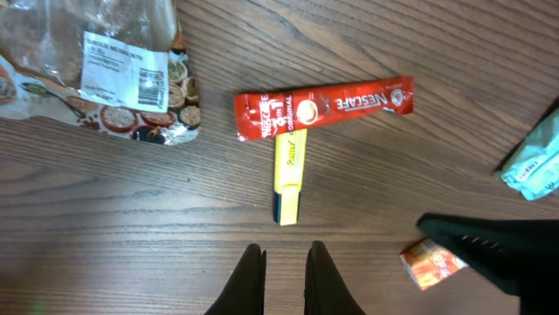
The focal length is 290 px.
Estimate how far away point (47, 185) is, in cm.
21.2
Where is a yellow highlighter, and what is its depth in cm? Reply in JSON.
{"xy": [290, 141], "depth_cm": 22.9}
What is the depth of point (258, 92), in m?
0.220
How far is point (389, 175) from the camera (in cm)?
28.9
